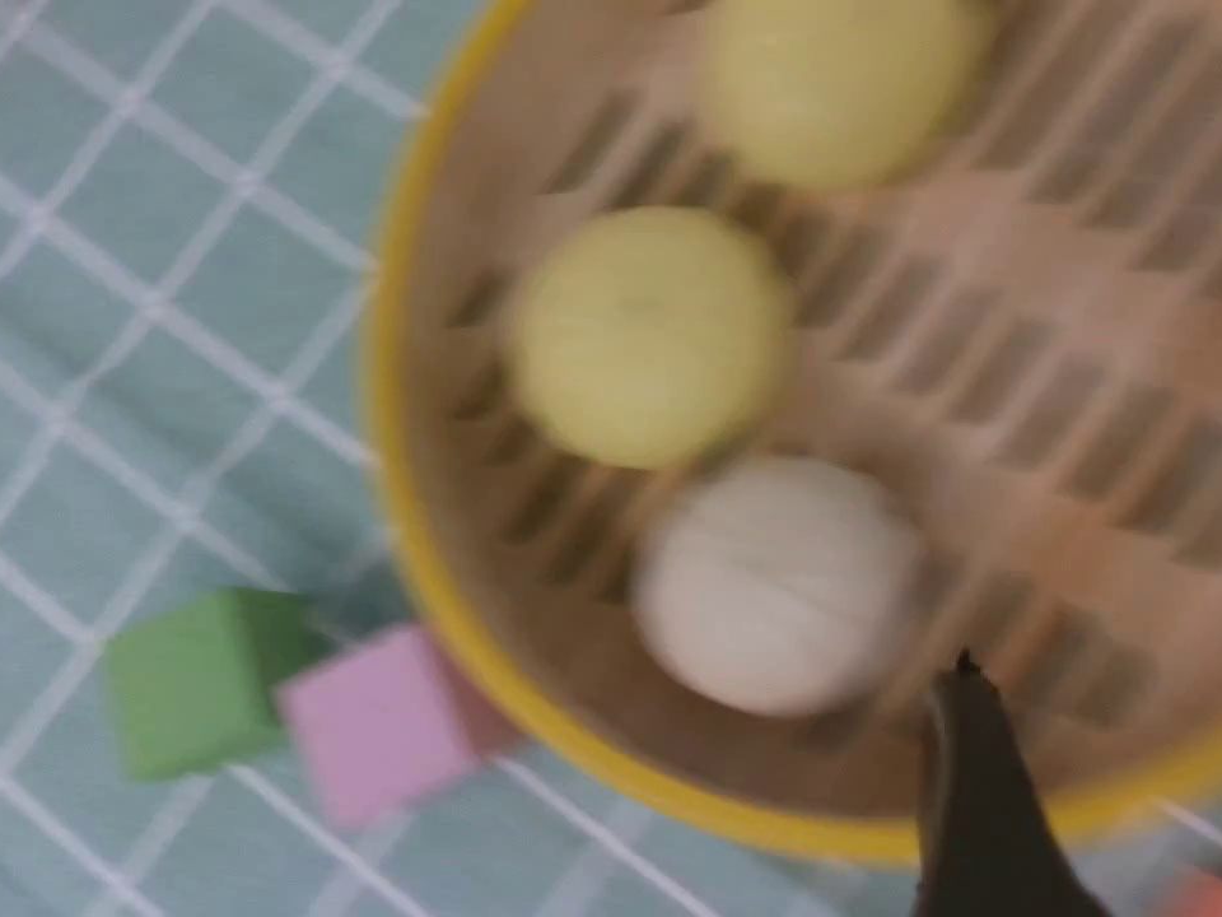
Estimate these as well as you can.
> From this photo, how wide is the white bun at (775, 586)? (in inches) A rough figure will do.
2 inches wide.
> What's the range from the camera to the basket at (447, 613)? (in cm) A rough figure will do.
I'd estimate 23 centimetres.
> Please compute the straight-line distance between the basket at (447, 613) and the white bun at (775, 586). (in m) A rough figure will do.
Close to 0.07 metres.
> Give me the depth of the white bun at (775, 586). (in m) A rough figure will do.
Maybe 0.21 metres.
